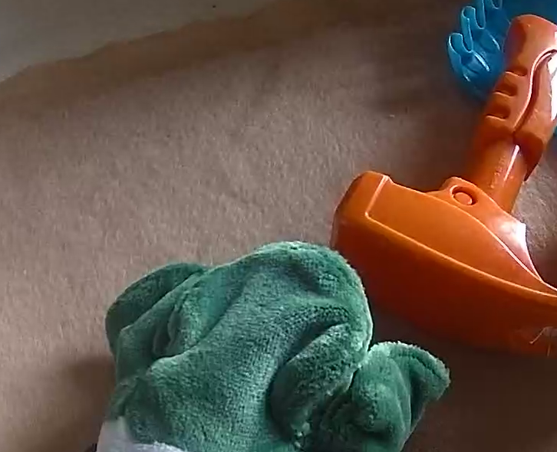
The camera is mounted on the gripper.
How far is the plush toy @ (251, 377) located from the orange toy shovel @ (450, 247) (millimetres)? Tell me briefly. -> I get 64 mm.
Which would the camera see as farther away: the surface at (129, 342) or the orange toy shovel @ (450, 247)? Tell me briefly. -> Farther: the orange toy shovel @ (450, 247)
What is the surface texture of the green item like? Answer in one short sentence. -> It looks soft and fuzzy, with a short pile.
Determine whether the plush toy @ (251, 377) is located at a distance greater than 80 mm from the camera. Reply YES or NO. -> YES
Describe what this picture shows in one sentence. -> A soft green fabric item, an orange plastic toy tool with a handle, and part of a blue plastic object lie on a brownish surface.
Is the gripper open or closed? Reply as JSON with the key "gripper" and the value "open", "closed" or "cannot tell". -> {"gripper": "cannot tell"}
Give me the range from the camera to the surface at (43, 213). Answer in millimetres. Tell me briefly. -> Around 187 mm.
